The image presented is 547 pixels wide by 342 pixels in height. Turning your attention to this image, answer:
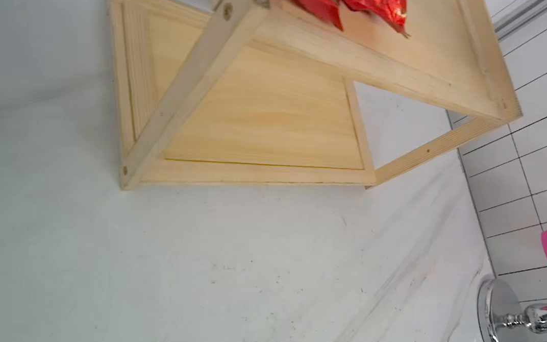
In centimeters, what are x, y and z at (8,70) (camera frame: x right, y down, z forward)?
(-18.8, -6.8, 31.3)

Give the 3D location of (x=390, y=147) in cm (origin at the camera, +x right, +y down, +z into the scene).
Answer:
(20.0, -3.8, 55.4)

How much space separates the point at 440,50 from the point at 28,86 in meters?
0.324

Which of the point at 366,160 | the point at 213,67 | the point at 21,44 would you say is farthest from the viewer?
the point at 366,160

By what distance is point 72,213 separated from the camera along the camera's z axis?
0.299 m

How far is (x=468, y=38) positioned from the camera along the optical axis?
32.5 centimetres

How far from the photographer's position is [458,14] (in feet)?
1.076

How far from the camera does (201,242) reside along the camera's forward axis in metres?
0.339

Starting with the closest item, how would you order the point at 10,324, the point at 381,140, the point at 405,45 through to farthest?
1. the point at 405,45
2. the point at 10,324
3. the point at 381,140

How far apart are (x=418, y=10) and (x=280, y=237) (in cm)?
24.9

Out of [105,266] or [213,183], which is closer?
[105,266]

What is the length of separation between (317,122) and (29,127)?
0.892 ft

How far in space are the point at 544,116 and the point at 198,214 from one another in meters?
0.660

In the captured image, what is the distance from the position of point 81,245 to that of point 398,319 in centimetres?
36.4

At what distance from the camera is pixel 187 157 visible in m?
0.337

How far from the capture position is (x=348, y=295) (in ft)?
1.332

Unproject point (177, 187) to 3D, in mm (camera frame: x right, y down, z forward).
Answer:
(-82, 15, 345)

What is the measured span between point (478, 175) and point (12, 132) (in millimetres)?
746

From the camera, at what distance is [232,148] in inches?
14.49

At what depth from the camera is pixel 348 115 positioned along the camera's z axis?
484 mm

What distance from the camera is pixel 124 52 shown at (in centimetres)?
34.4

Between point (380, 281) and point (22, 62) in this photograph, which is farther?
point (380, 281)

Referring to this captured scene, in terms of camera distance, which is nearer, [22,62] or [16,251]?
[16,251]
